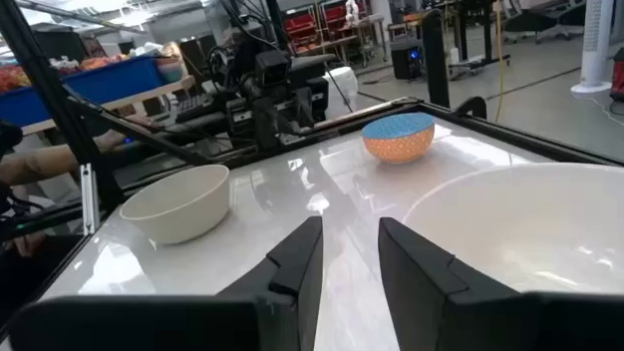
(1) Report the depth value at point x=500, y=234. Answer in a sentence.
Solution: Point x=500, y=234 appears at a camera distance of 270 mm.
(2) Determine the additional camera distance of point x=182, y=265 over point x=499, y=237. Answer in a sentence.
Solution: The front-to-back separation from point x=499, y=237 back to point x=182, y=265 is 151 mm.
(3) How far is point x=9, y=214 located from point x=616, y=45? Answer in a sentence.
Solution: Point x=616, y=45 lies at a distance from point x=9, y=214 of about 4620 mm.
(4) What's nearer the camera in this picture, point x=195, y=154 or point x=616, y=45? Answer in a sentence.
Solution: The nearer to the camera, of point x=195, y=154 and point x=616, y=45, is point x=195, y=154.
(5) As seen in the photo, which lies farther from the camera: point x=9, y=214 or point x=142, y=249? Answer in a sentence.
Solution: As for point x=9, y=214 and point x=142, y=249, the farther away is point x=9, y=214.
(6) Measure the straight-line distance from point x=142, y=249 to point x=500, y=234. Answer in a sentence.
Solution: The segment joining point x=142, y=249 and point x=500, y=234 has a length of 480 mm.
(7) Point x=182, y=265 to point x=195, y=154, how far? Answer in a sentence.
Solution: Measured in 3D, the distance from point x=182, y=265 to point x=195, y=154 is 347 mm.
